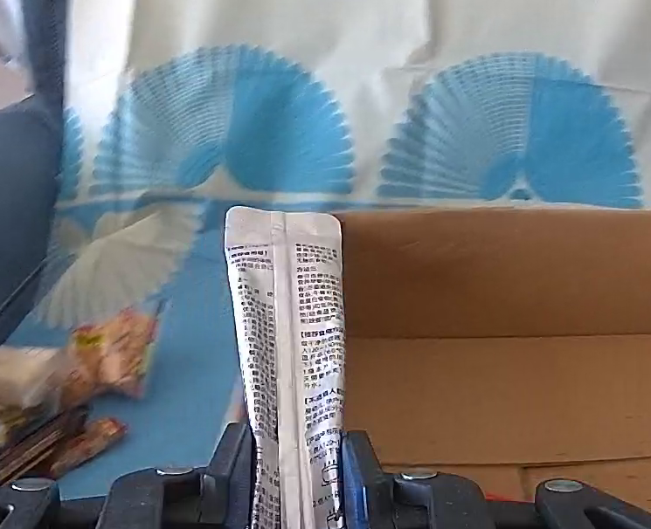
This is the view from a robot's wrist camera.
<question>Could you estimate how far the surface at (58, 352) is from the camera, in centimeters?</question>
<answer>42.9 cm</answer>
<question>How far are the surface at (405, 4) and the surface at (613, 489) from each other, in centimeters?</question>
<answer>49.9 cm</answer>
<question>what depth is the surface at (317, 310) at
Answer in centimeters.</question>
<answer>17.3 cm</answer>
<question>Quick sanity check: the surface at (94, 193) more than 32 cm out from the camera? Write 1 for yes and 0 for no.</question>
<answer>1</answer>
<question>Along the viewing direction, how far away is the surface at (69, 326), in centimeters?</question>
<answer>56.1 cm</answer>
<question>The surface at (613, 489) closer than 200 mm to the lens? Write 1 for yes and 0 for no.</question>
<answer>0</answer>
